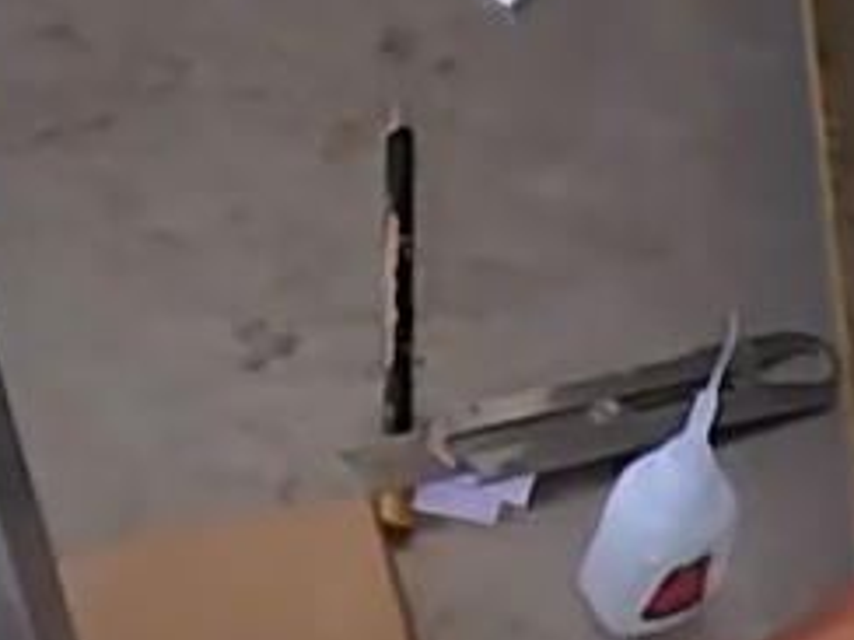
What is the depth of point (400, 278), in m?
0.624
